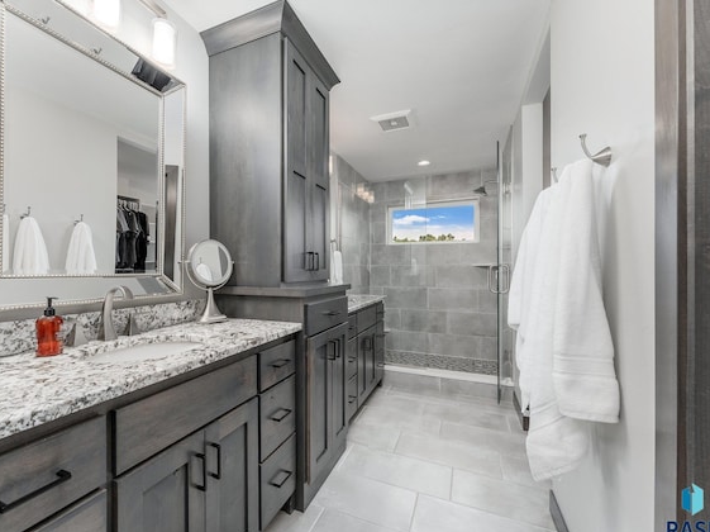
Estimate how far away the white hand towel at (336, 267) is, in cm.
326.8
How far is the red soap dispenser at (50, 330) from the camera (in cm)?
101.4
